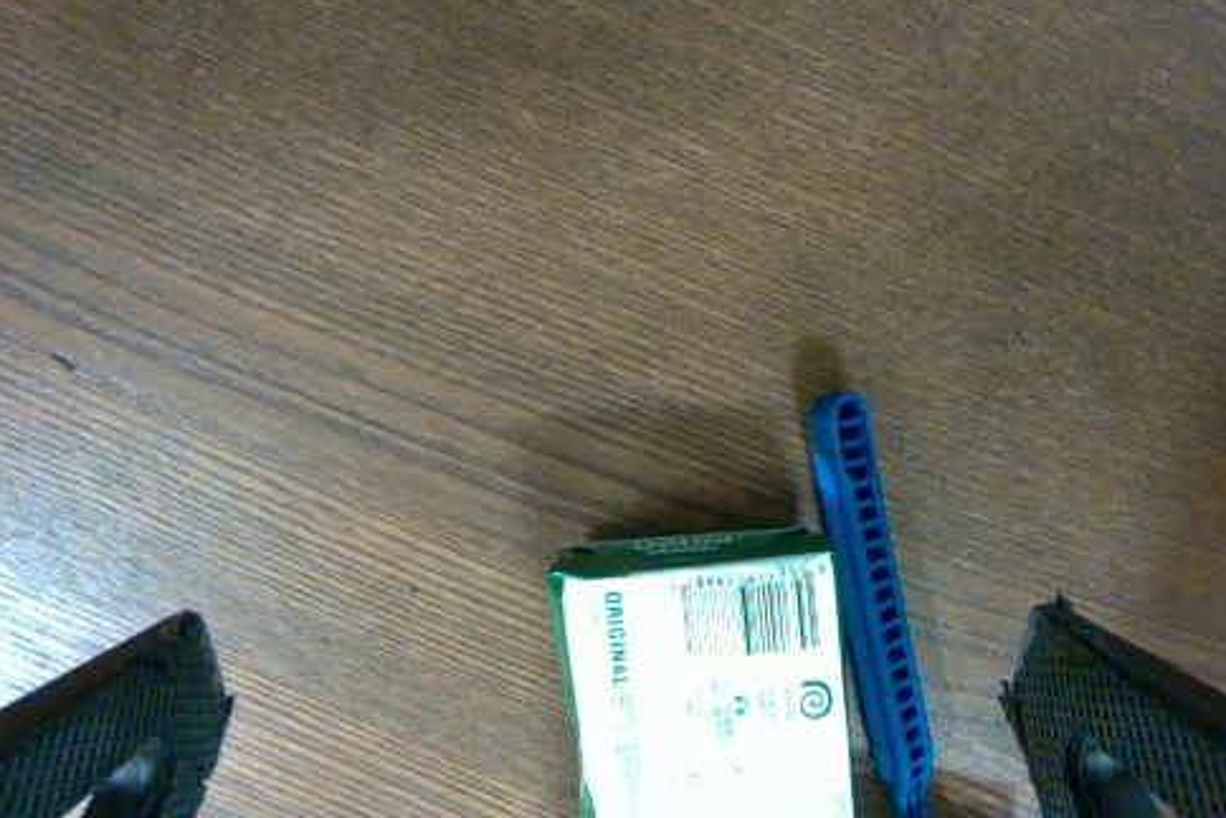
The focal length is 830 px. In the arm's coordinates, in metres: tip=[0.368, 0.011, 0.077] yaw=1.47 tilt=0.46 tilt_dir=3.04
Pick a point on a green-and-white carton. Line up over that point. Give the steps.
Green-and-white carton: pixel (700, 631)
Going straight down, the gripper lands at: (621, 524)
Error right in the picture ≈ 0.016 m
Error up in the picture ≈ -0.016 m
Picture right, in the arm's axes = (cos(yaw), sin(yaw)) = (cos(1.47), sin(1.47)) = (0.101, 0.995)
Picture up, in the arm's axes = (-sin(yaw), cos(yaw)) = (-0.995, 0.101)
Move = error right × picture right + error up × picture up = 0.016 × (0.101, 0.995) + (-0.016) × (-0.995, 0.101) = (0.018, 0.014) m
New position = tip + move = (0.368, 0.011) + (0.018, 0.014) = (0.386, 0.025) m
Length of the move = √(0.018² + 0.014²) = 0.023 m
Lined up already (within 0.02 m)? 0.023 ≥ 0.02, so no
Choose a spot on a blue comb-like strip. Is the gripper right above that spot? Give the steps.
Blue comb-like strip: pixel (839, 414)
Going straight down, the gripper lands at: (621, 524)
Error right in the picture ≈ 0.047 m
Error up in the picture ≈ 0.024 m
Picture right, in the arm's axes = (cos(yaw), sin(yaw)) = (cos(1.47), sin(1.47)) = (0.101, 0.995)
Picture up, in the arm's axes = (-sin(yaw), cos(yaw)) = (-0.995, 0.101)
Move = error right × picture right + error up × picture up = 0.047 × (0.101, 0.995) + 0.024 × (-0.995, 0.101) = (-0.019, 0.049) m
New position = tip + move = (0.368, 0.011) + (-0.019, 0.049) = (0.349, 0.060) m
Length of the move = √((-0.019)² + 0.049²) = 0.053 m
Lined up (within 0.02 m)? 0.053 ≥ 0.02, so no
